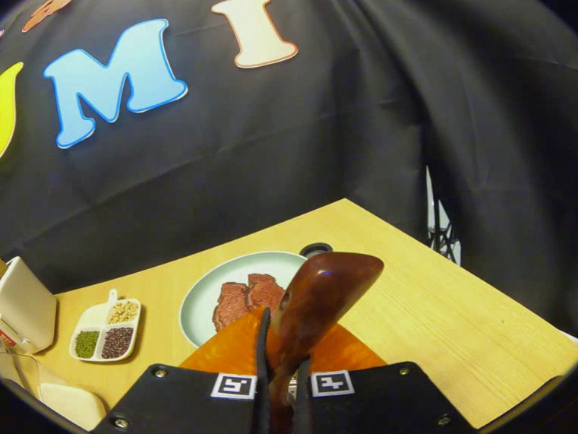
- How far is the spot at (349, 202) from where the picture was taken? I need it in centimeters. A rough figure will do. Spell it out.
- Fifty-two centimetres.
- From where this photo was taken, how far away is the spot at (97, 184)? I need it in centimeters. A rough figure will do. Spell it out.
- Forty-three centimetres.
- Estimate the distance from the camera to the spot at (252, 32). I need it in centimeters. A rough figure will do. Spell it out.
- Forty-three centimetres.
